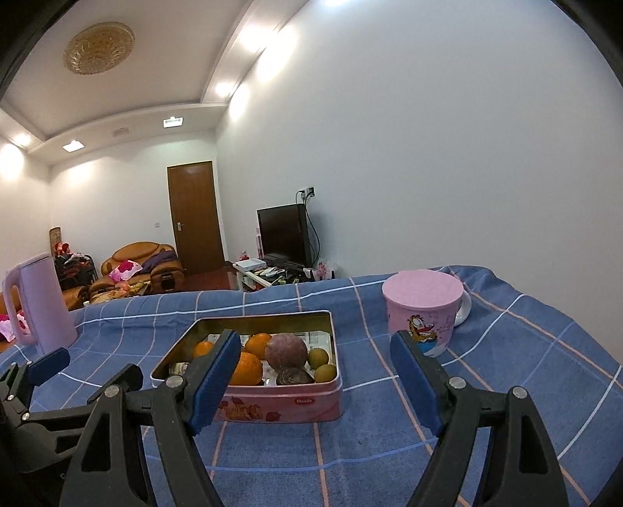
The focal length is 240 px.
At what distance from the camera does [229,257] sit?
4.197 m

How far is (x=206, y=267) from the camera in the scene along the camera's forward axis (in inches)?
163.79

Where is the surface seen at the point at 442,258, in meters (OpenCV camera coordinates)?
(0.572, -0.047, 0.957)

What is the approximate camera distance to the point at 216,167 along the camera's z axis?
396.0 cm

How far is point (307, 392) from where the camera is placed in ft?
0.597

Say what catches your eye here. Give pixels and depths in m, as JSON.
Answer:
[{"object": "oranges", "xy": [245, 369], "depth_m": 0.232}, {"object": "pink lidded cartoon cup", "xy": [423, 312], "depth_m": 0.232}, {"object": "purple fruit", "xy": [285, 351], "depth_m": 0.250}]

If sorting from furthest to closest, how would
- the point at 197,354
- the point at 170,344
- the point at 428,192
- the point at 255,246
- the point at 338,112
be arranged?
the point at 255,246 → the point at 338,112 → the point at 428,192 → the point at 170,344 → the point at 197,354

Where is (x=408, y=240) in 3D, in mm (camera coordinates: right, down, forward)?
(459, -137, 1098)

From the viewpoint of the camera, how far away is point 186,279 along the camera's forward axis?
369.2 centimetres

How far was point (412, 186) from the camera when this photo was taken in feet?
3.297

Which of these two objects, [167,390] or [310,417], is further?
[310,417]

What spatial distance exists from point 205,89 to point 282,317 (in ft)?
11.747

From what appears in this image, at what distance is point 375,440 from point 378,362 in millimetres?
118

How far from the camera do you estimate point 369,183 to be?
1.222 meters

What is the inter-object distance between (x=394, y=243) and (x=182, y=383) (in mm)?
1211

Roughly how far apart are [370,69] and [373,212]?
0.849 metres

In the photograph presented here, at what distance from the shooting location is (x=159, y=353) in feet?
1.020

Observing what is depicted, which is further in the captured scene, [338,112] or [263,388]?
[338,112]
